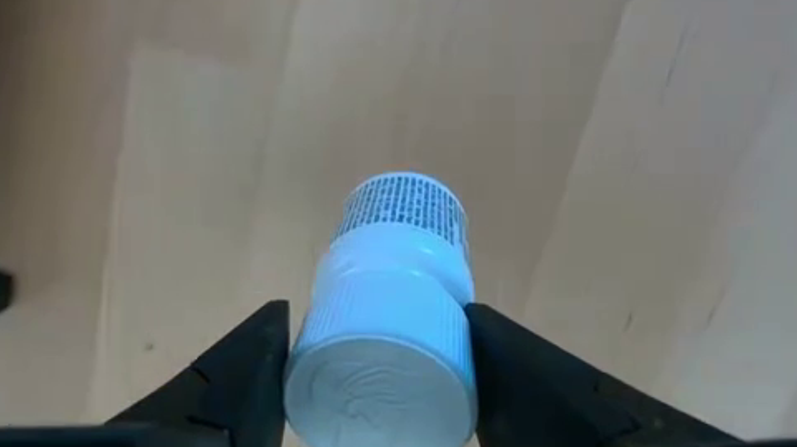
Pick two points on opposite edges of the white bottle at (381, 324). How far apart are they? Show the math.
Real span ≈ 2.9 cm
Edges: (304, 324), (466, 324)
Span in the image = 466 - 304 = 162 px
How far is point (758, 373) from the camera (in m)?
0.18
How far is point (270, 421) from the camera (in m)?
0.08
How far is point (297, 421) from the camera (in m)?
0.09
